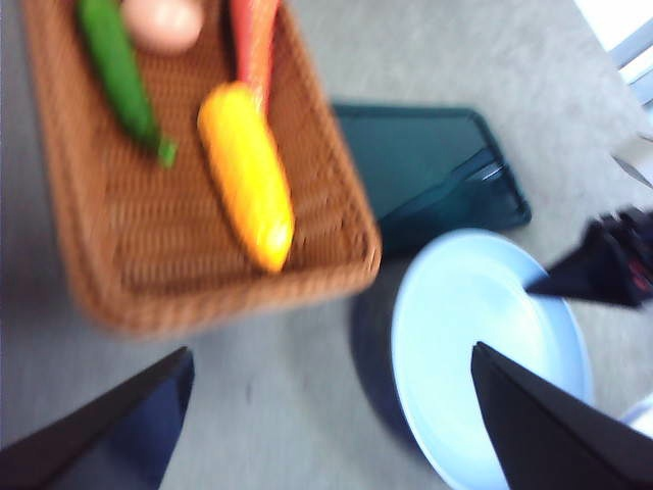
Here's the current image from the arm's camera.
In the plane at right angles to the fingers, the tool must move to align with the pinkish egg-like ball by 128 millimeters to the left and 107 millimeters up.
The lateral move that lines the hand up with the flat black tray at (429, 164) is 101 millimeters to the right.
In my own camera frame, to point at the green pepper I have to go up.
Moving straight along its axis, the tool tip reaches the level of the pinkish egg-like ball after 282 millimeters.
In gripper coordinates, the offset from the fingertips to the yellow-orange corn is 62 millimeters to the left, 4 millimeters up and 217 millimeters forward.
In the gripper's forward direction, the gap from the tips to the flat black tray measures 394 millimeters.
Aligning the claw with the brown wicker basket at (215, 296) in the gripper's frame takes 69 millimeters to the left and 50 millimeters down.
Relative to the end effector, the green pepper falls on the left.
